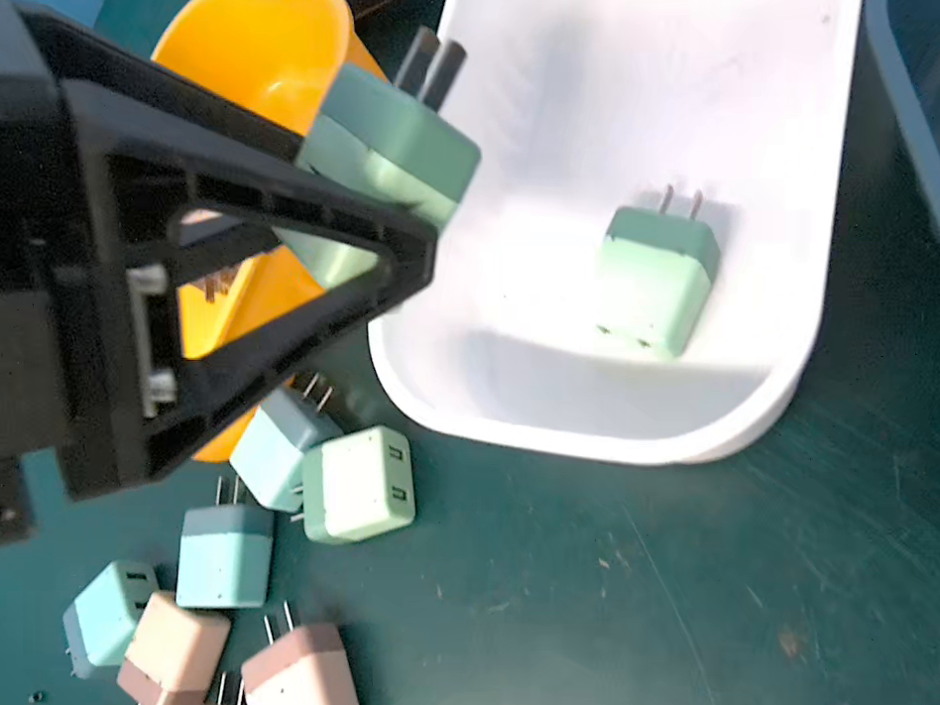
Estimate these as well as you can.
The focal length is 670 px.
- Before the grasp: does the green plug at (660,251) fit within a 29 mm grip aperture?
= no
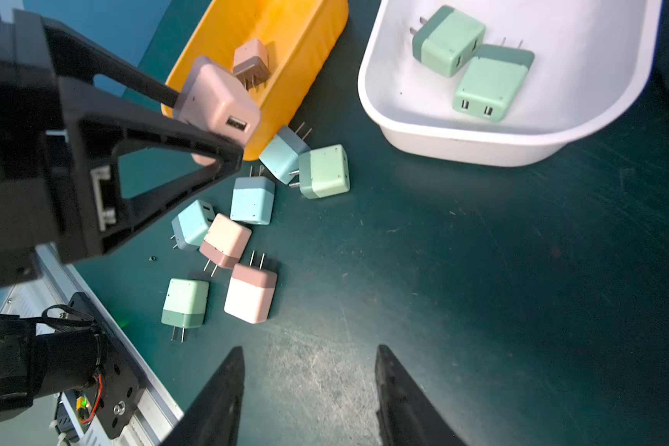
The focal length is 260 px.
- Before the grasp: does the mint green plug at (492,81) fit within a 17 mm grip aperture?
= no
